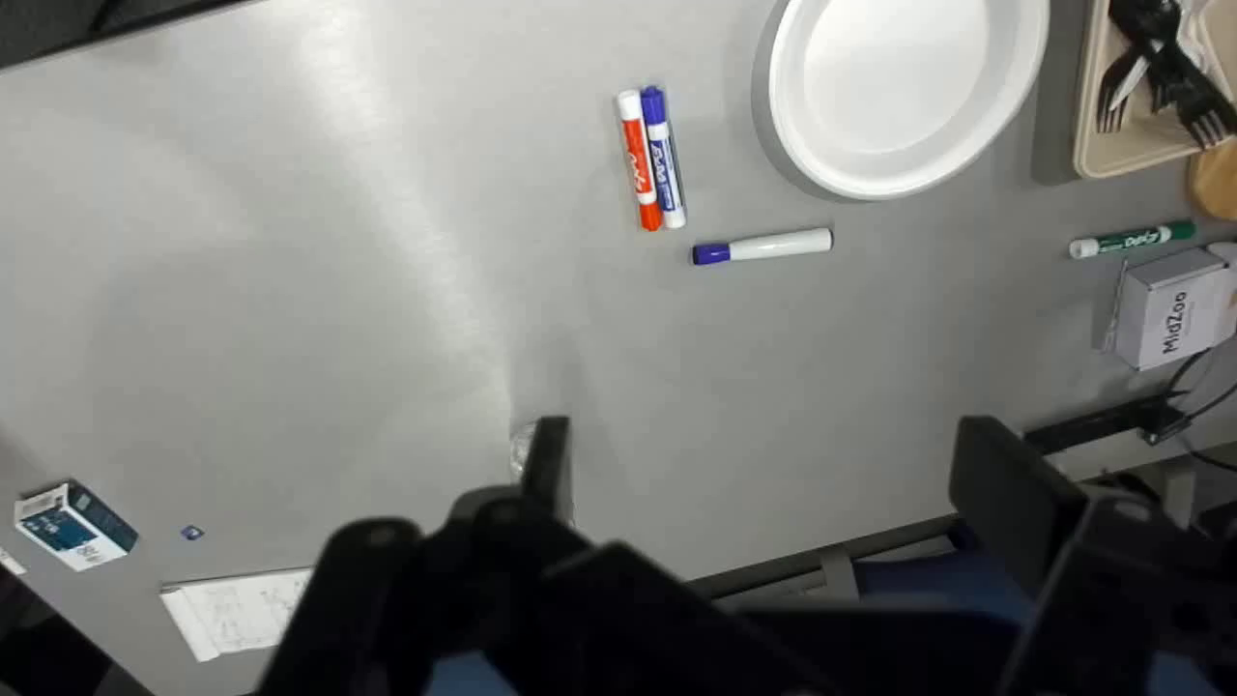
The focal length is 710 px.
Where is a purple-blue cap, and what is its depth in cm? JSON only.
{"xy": [706, 252], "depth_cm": 63.8}
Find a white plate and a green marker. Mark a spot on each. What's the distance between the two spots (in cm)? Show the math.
White plate: pixel (900, 73), depth ≈ 58.4 cm
Green marker: pixel (1179, 230), depth ≈ 69.9 cm
Offset in the image plane ≈ 33.8 cm
Depth offset = 69.9 - 58.4 = 11.5 cm
Total distance = √(offset in the image plane² + depth offset²) = √(33.8² + 11.5²) = 35.7 cm
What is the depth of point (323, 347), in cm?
66.0
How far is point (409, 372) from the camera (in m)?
0.688
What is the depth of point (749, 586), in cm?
95.9
